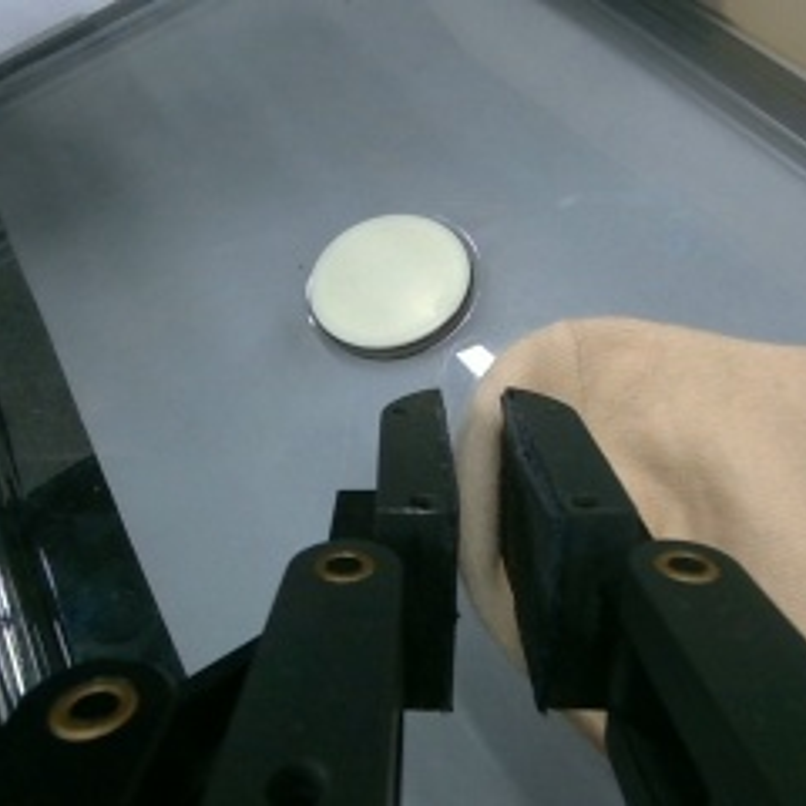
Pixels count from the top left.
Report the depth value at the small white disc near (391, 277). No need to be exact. Approx. 16 cm.
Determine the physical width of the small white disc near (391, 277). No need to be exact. Approx. 3 cm.
